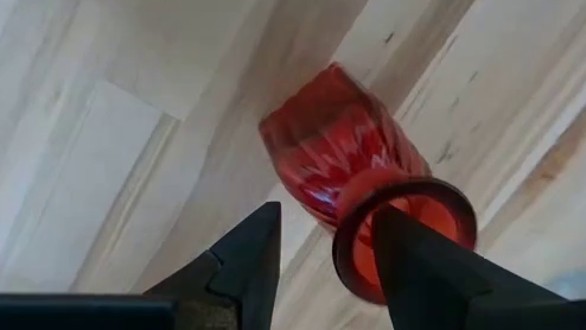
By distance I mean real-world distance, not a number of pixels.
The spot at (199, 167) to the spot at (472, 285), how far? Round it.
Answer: Somewhere around 0.16 m.
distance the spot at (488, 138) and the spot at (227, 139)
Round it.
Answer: 0.14 m
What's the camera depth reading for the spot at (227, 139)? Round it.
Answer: Close to 0.19 m.
